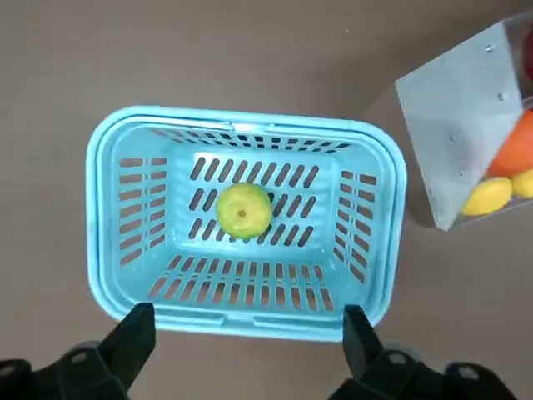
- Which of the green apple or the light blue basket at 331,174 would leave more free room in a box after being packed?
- The green apple.
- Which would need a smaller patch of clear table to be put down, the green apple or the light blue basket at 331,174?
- The green apple.
